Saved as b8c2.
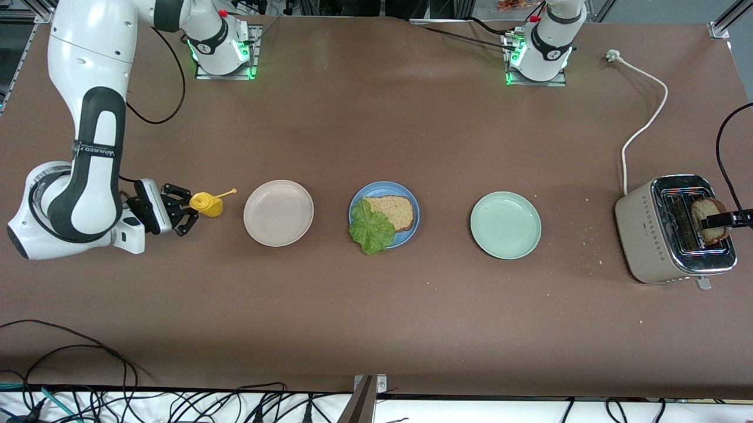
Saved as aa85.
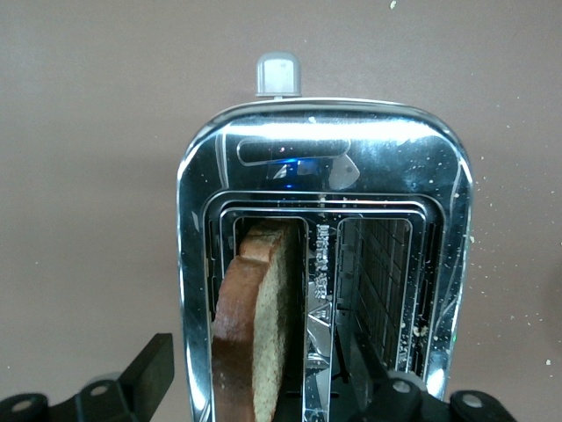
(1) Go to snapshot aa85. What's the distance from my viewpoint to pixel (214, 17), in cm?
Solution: 30.8 centimeters.
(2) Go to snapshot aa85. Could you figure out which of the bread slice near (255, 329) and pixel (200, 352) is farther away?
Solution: Pixel (200, 352).
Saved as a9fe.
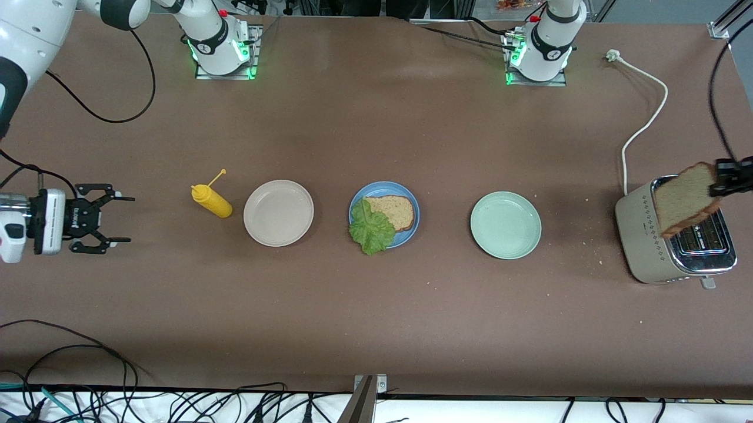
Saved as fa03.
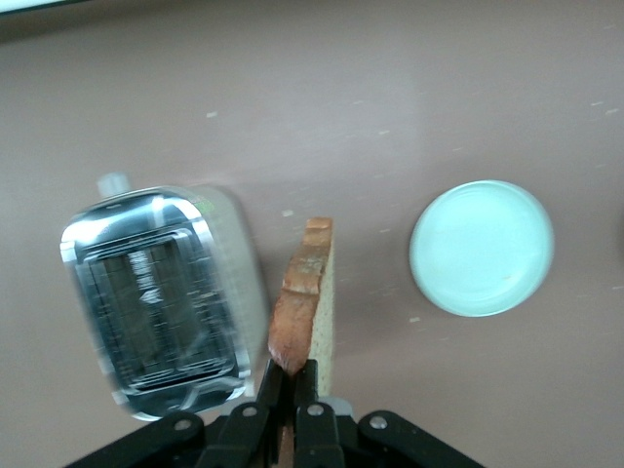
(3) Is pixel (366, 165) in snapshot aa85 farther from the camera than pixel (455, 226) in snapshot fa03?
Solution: No.
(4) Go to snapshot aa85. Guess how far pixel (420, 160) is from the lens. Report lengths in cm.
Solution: 15.8 centimeters.
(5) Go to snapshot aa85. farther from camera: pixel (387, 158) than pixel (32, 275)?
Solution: No.
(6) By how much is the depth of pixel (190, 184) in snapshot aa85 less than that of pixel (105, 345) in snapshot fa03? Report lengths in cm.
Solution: 23.4 centimeters.
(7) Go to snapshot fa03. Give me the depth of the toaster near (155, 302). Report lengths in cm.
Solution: 39.6 centimeters.
